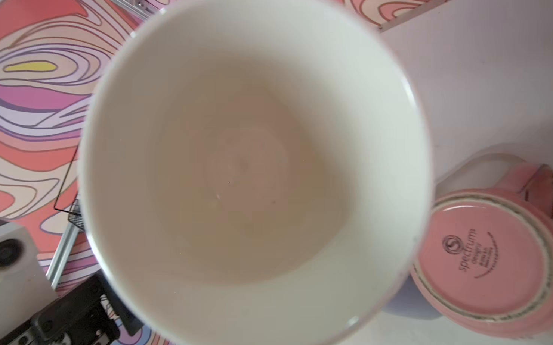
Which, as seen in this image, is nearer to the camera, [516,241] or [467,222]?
[516,241]

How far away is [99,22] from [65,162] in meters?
0.36

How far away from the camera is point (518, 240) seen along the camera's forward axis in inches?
6.61

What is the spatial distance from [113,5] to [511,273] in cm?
88.6

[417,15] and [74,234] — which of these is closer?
[417,15]

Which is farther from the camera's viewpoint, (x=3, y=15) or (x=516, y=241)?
(x=3, y=15)

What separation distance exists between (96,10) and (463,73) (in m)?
0.81

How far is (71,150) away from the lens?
23.24 inches

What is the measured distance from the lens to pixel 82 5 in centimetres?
58.1

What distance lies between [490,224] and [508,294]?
3.8 centimetres

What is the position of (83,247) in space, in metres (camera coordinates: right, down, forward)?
(-0.513, 0.186, 0.623)

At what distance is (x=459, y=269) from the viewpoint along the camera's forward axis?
187mm

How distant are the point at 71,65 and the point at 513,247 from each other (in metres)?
0.84

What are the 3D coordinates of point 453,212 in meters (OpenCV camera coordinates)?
(0.125, 0.026, 0.198)

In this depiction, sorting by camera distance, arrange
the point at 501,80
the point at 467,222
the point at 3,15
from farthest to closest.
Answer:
the point at 3,15 → the point at 501,80 → the point at 467,222

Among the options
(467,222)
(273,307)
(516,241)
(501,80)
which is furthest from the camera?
(501,80)

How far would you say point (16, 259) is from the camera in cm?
17.3

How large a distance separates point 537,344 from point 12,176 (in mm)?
892

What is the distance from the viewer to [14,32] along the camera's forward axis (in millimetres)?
511

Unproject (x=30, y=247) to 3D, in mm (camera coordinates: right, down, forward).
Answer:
(-194, 55, 180)

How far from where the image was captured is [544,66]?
284 millimetres

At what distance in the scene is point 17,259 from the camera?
0.17 m

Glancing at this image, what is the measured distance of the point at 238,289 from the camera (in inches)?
3.05
